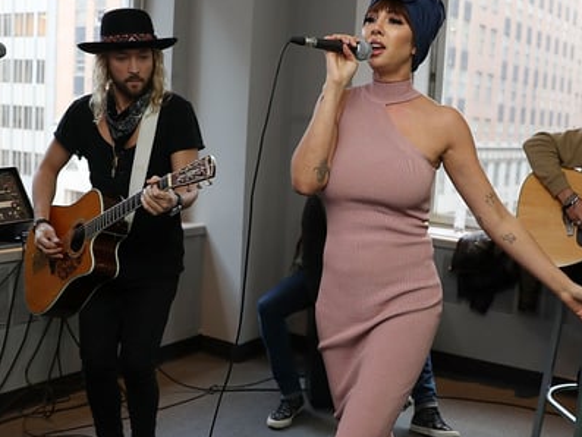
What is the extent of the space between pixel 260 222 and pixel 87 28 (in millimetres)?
1306

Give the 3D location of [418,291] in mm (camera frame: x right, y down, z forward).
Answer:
(289, 164, 1801)

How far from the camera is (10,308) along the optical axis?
3515mm

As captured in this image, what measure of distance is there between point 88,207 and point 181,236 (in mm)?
313

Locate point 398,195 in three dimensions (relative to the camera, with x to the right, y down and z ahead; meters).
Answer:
(0.24, -0.05, 1.78)

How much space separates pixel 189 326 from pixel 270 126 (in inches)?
45.5

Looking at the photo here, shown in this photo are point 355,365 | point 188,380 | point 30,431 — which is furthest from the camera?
point 188,380

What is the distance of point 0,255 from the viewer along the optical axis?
3426mm

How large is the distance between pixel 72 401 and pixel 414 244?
2.42 metres

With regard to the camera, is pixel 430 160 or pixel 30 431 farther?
pixel 30 431

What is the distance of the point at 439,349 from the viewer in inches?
169

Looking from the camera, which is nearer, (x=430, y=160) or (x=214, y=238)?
(x=430, y=160)

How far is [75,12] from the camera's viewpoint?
13.3 feet

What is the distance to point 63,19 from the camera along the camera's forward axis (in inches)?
158

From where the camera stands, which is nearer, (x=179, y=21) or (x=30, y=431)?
(x=30, y=431)

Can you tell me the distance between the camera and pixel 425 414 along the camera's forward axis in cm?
342

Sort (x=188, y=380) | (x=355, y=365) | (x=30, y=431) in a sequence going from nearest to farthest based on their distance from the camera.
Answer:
(x=355, y=365), (x=30, y=431), (x=188, y=380)

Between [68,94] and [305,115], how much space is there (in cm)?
121

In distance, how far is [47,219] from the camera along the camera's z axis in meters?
2.90

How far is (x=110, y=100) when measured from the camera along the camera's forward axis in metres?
2.78

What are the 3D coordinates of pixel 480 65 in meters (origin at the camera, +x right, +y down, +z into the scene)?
(1.05, -0.85, 4.41)

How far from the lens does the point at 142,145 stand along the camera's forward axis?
2.68 meters

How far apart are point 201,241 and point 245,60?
3.23ft
